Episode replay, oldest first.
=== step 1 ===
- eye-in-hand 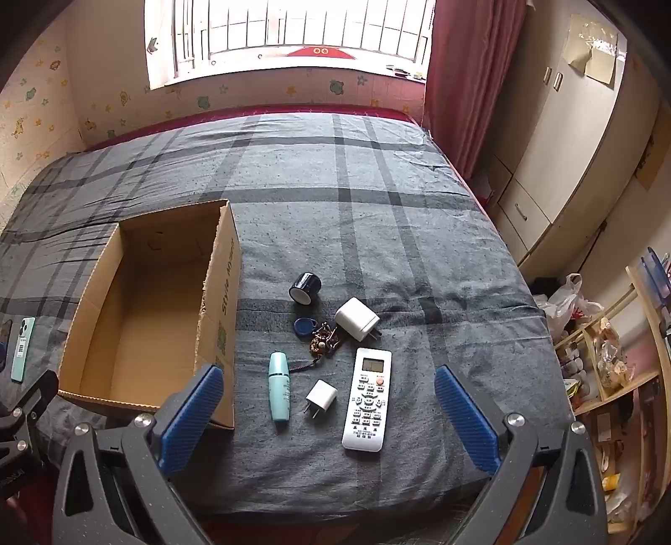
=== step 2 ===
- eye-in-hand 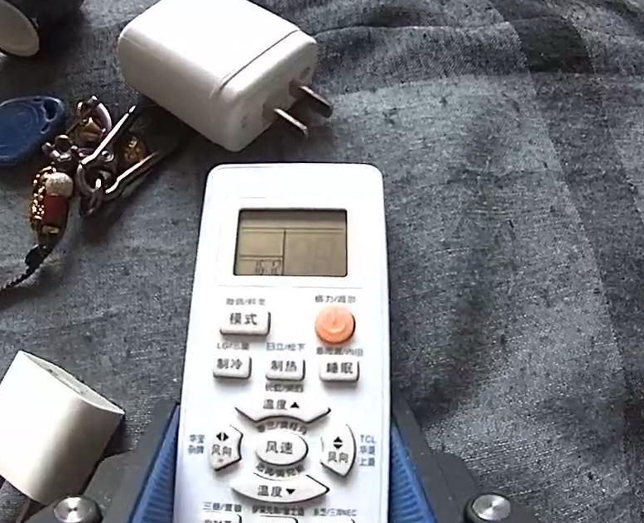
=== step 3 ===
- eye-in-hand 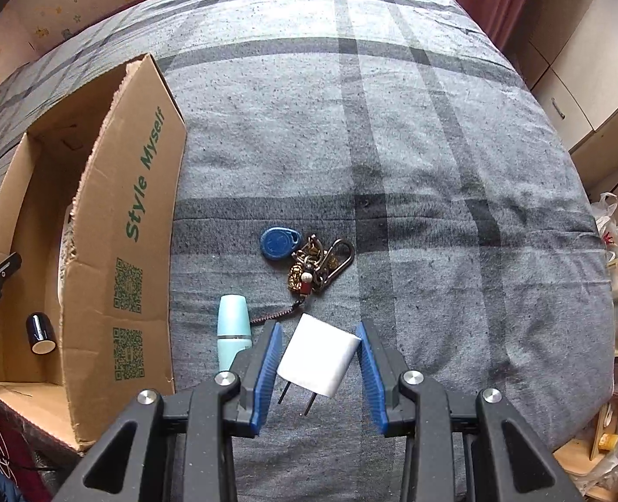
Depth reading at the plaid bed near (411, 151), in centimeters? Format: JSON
{"value_cm": 24.7}
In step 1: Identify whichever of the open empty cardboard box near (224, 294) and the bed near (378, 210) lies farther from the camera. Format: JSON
{"value": "bed"}
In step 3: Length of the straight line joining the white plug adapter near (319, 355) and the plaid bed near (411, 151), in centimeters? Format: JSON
{"value_cm": 22.6}
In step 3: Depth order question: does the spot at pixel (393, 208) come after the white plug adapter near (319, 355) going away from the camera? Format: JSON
{"value": true}
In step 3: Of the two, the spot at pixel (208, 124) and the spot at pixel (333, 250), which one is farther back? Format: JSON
{"value": "spot at pixel (208, 124)"}
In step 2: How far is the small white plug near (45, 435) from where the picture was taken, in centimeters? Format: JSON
{"value_cm": 9.9}
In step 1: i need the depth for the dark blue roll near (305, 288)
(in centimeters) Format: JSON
{"value_cm": 36.1}
